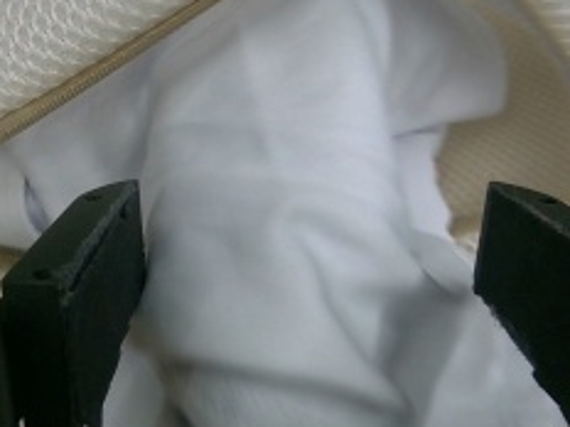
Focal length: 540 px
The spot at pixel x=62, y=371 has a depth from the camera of 63 mm.
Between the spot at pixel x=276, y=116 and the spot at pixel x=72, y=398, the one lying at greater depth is the spot at pixel x=276, y=116.
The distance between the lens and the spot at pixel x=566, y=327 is 73 mm.
